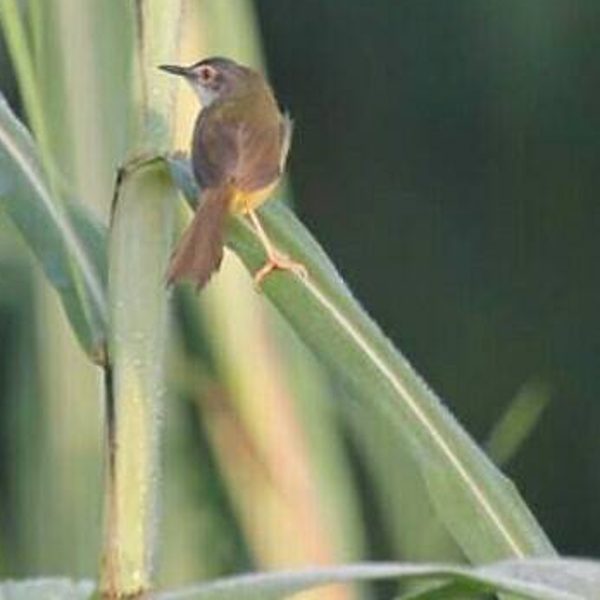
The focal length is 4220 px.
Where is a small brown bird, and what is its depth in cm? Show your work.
Position in the image: (231, 164)
Opposite edges: (202, 287), (237, 62)
Apparent span = sqrt((237 - 202)^2 + (287 - 62)^2) = 228 px
Physical span: about 10.6 cm
Depth = focal length * physical span / apparent span = 4220 * 10.6 / 228 = 196.2 cm
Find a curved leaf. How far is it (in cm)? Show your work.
Position in the image: (388, 388)
Opposite edges: (181, 161), (526, 554)
Apparent span = sqrt((526 - 181)^2 + (554 - 161)^2) = 523 px
Physical span: about 21.0 cm
Depth = focal length * physical span / apparent span = 4220 * 21.0 / 523 = 169.4 cm
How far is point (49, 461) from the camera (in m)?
2.407
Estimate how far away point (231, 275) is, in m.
2.411
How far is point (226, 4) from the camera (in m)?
2.327
